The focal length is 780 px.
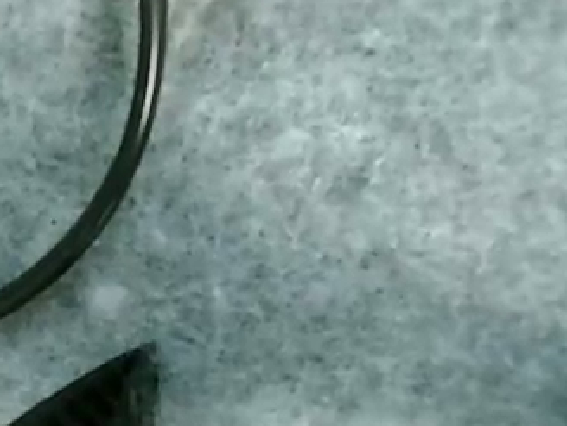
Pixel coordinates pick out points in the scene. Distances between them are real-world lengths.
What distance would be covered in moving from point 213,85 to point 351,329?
0.044 metres

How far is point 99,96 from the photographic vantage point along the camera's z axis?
0.120 metres

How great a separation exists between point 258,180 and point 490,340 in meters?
0.044

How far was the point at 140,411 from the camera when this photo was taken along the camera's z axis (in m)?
0.115

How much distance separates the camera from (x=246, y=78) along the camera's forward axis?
12.0 cm

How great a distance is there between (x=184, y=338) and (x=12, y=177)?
0.038 meters

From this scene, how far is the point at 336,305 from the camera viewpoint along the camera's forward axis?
0.415ft

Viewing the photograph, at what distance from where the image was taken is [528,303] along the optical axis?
12.7 cm

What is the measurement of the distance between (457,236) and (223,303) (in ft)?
0.124

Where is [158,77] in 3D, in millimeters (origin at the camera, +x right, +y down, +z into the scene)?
(-18, -20, 113)

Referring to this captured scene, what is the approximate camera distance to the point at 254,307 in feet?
0.414

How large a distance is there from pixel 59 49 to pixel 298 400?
6.8 centimetres

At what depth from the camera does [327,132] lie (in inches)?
4.79

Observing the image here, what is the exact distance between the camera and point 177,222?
0.404ft

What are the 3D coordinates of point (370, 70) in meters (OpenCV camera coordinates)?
(0.013, -0.021, 0.120)

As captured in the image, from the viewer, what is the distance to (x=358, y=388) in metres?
0.129

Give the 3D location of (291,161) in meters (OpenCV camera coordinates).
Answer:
(0.001, -0.008, 0.122)

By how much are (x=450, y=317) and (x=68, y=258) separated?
6.1cm
